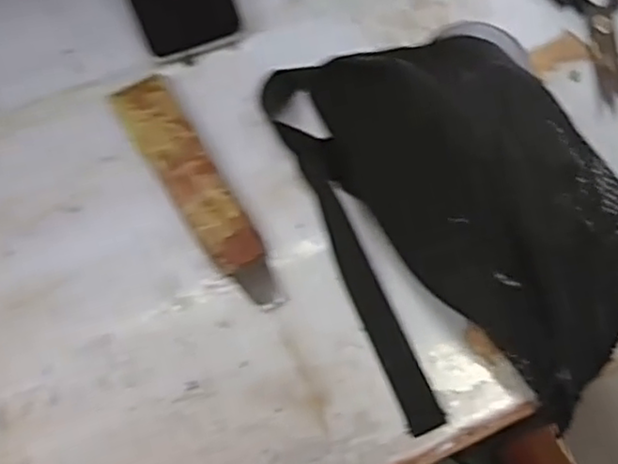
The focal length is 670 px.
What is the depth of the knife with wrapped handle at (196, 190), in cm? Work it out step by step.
Endpoints: (132, 84), (268, 307)
Actual size ≈ 17.5 cm
Apparent size = √((268 − 132)² + (307 − 84)²) = 261 px
Depth = focal length × actual size / apparent size = 670 × 17.5 / 261 = 44.9 cm
